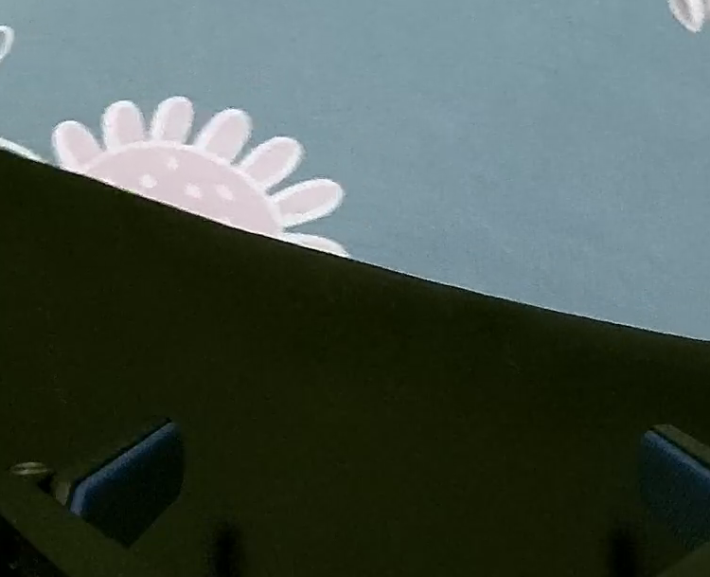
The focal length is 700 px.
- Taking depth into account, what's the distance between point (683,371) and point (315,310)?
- About 11.4 centimeters.
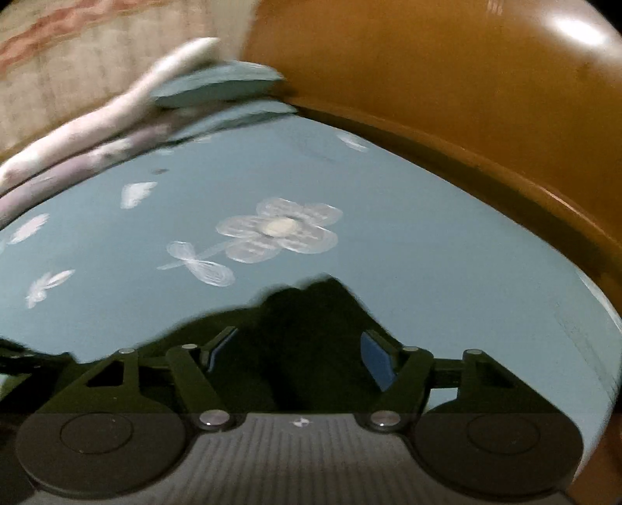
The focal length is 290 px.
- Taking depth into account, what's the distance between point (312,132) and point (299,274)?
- About 53.7 centimeters.
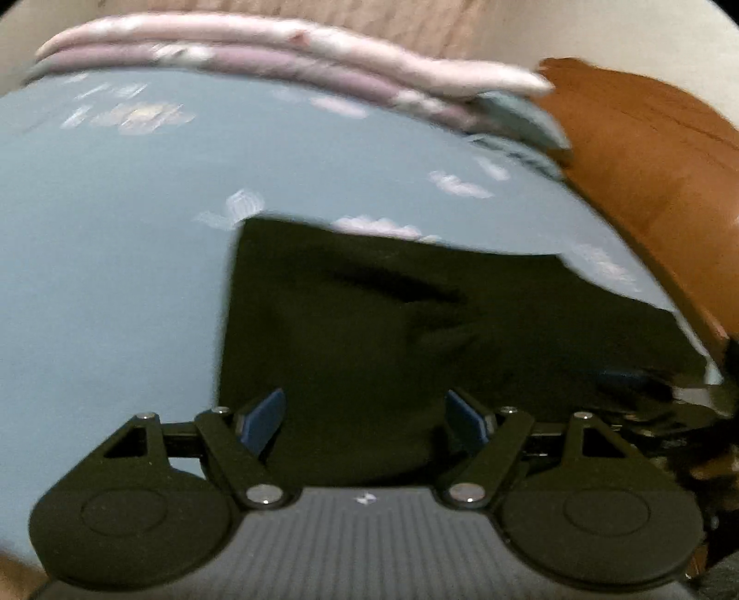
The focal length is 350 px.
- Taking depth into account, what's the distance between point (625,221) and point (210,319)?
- About 118.0 centimeters.
